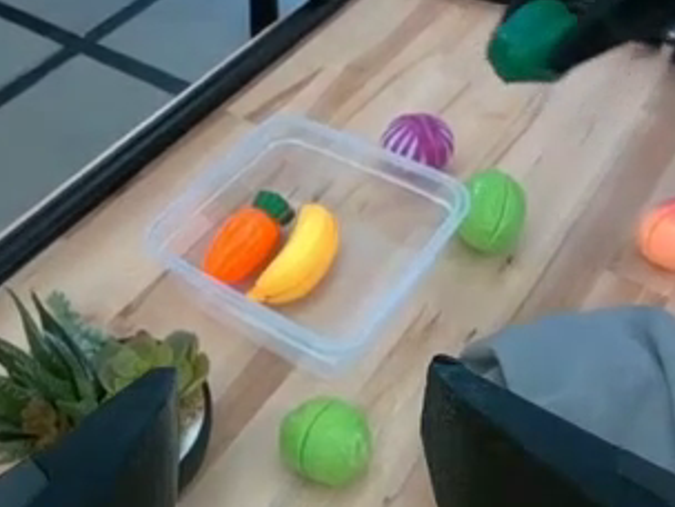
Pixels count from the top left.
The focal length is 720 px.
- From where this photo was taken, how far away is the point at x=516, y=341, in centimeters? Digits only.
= 44.7
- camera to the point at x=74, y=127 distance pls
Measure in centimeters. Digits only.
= 196.6
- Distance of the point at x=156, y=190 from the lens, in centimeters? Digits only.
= 59.2
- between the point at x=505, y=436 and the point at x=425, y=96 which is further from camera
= point at x=425, y=96
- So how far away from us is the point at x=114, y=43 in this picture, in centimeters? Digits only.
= 226.0
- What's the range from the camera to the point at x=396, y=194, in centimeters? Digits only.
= 59.3
